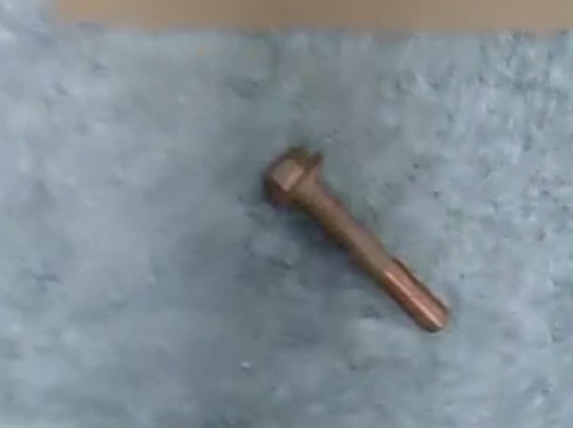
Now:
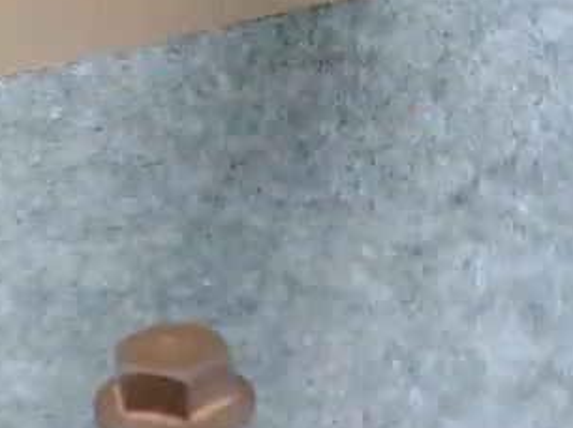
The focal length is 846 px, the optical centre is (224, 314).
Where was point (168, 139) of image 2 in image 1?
[359, 127]
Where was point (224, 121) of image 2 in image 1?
[415, 121]
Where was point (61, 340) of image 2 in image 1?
[219, 300]
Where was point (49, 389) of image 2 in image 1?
[198, 348]
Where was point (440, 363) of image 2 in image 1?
out of view
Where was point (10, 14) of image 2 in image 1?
out of view
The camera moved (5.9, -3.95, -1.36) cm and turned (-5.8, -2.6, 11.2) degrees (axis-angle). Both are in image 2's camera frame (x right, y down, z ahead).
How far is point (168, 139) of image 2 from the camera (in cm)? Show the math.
Same point in image 1: (359, 127)
Lens distortion: small
With the camera's turn undone = (359, 127) rotated by (5.8, 2.6, -11.2) degrees = (354, 6)
Disparity in x = 354 - 168 = 186 px
Pixels from centre = 354 - 224 = 130 px
Depth = (focal length · move right - pixels from centre · move ahead) / disparity = (846 · 5.9 - 130 · (-1.36)) / 186 = (4991.4 - (-176.8)) / 186 = 5168.2 / 186 = 27.8 cm
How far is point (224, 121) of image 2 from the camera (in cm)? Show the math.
Same point in image 1: (415, 121)
Lens distortion: small
With the camera's turn undone = (415, 121) rotated by (5.8, 2.6, -11.2) degrees = (411, -13)
Disparity in x = 411 - 224 = 187 px
Pixels from centre = 411 - 224 = 187 px
Depth = (focal length · move right - pixels from centre · move ahead) / disparity = (846 · 5.9 - 187 · (-1.36)) / 187 = (4991.4 - (-254.32)) / 187 = 5245.72 / 187 = 28.1 cm
